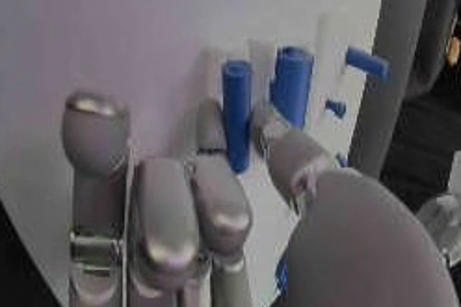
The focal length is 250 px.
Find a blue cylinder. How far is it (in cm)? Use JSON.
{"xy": [290, 88], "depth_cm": 14.7}
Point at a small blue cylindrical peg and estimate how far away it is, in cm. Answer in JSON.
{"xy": [374, 66], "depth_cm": 21.6}
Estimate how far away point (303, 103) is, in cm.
15.7
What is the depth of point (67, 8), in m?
0.071
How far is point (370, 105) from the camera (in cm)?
40.7
